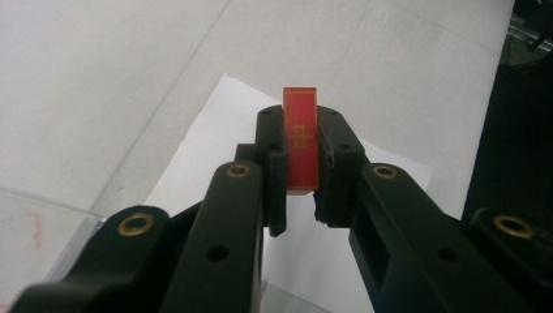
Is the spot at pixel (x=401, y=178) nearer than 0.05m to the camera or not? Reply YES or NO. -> NO.
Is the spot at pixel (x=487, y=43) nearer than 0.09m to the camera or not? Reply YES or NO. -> NO.
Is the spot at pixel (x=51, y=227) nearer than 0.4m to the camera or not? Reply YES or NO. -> YES.
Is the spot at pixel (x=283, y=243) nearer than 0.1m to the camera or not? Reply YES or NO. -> NO.
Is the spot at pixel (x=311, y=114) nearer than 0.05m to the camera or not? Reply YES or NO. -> NO.
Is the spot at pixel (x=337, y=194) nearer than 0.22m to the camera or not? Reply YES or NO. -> YES.
